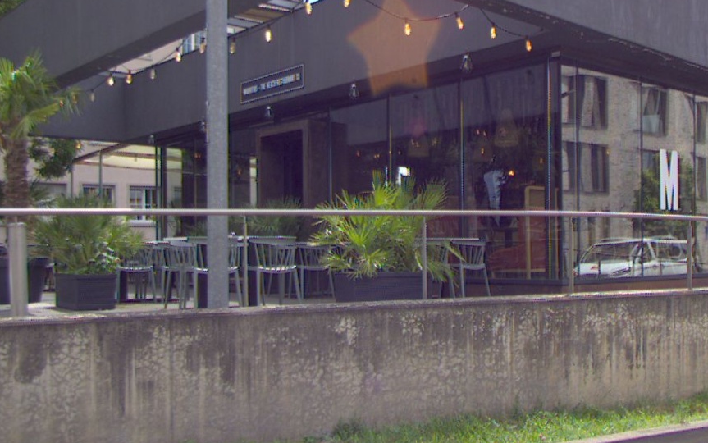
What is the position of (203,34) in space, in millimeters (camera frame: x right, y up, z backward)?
(-1092, 1304, -6007)

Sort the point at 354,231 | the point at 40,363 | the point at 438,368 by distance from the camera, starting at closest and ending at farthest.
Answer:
the point at 40,363 < the point at 438,368 < the point at 354,231

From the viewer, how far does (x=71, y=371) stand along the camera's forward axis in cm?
500

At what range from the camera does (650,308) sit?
23.2 ft

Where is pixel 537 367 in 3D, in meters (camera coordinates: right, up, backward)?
(1.51, -1.16, -6.55)

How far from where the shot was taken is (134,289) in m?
10.5

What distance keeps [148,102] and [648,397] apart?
520 inches

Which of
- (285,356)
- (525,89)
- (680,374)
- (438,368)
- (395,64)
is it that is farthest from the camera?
(525,89)

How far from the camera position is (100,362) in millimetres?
5094

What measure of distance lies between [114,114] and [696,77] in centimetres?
1238

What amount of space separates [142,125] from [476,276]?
375 inches

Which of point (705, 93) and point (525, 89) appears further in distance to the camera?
point (705, 93)

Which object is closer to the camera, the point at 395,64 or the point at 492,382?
the point at 492,382

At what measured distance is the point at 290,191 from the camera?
13.2 metres

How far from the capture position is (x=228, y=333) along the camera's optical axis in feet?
17.9

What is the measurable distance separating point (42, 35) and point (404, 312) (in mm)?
8527

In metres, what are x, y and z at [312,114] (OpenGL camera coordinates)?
(-0.70, 1.72, -13.71)

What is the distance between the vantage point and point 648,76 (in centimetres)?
1240

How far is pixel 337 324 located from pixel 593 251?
764 cm

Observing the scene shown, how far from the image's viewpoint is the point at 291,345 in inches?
221

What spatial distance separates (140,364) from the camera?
17.0 ft

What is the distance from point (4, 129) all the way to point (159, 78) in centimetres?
699

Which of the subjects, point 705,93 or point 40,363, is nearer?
point 40,363
